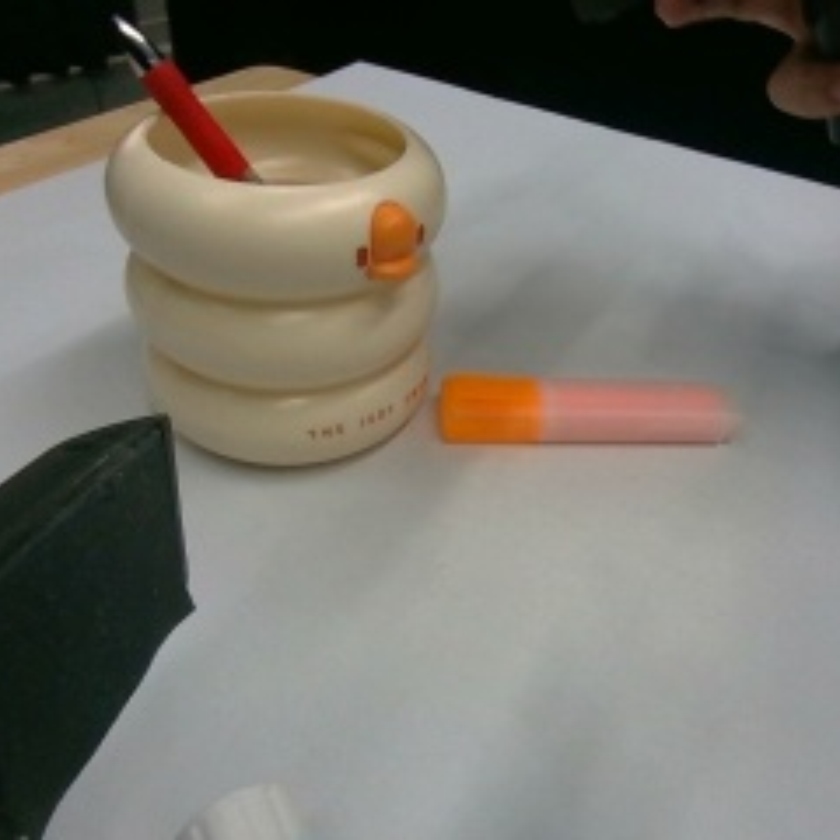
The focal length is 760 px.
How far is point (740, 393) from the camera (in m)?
0.33
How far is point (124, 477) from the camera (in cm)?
7.5
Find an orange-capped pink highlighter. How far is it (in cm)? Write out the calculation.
Location: (586, 411)
Endpoints: (439, 407), (729, 407)
Apparent span = 729 − 439 = 290 px
Actual span ≈ 11.4 cm
Depth = focal length × actual span / apparent span = 760 × 11.4 / 290 = 29.9 cm
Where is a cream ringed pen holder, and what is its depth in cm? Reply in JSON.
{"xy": [278, 278], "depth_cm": 21.0}
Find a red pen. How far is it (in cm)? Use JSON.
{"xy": [190, 117], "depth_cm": 22.4}
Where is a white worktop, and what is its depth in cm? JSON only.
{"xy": [572, 666], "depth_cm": 21.5}
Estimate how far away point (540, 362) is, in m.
0.33
